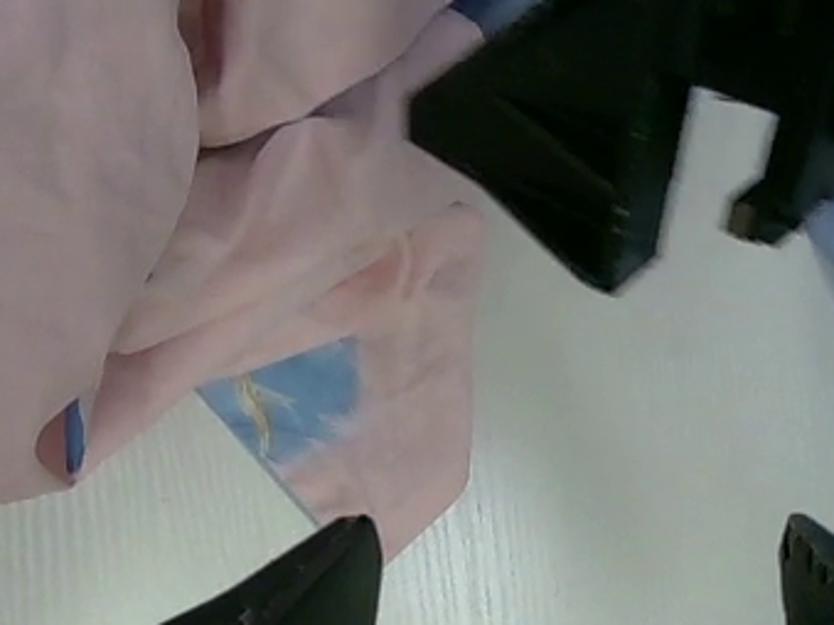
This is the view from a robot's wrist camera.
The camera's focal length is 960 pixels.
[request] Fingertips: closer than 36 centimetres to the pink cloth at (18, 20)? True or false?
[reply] true
